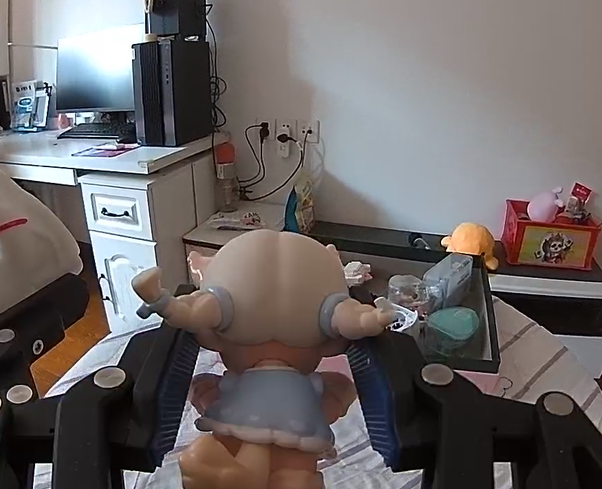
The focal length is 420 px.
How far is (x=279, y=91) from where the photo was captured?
1.519 meters

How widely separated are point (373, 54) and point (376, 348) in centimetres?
147.7

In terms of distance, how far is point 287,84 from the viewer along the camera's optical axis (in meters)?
1.502

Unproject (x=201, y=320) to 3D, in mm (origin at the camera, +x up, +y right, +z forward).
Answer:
(-17, -22, 93)

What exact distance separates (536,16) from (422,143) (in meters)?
0.644

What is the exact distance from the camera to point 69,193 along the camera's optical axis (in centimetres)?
207.6

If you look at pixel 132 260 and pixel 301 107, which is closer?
pixel 132 260

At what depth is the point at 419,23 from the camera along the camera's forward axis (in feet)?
4.243

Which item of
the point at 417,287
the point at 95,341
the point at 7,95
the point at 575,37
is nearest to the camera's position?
the point at 417,287

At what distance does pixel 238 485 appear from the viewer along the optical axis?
7.7 centimetres

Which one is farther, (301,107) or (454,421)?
(301,107)

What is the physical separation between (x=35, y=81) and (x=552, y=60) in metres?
2.432

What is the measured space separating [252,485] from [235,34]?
1657mm

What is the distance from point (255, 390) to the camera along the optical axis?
91 mm

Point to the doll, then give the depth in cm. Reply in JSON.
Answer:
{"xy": [271, 340], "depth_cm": 9.8}

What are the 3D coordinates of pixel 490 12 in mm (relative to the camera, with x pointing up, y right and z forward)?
(775, 679, 1206)

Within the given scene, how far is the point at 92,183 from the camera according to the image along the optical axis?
1.249 meters

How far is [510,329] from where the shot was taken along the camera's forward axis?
1.543 feet
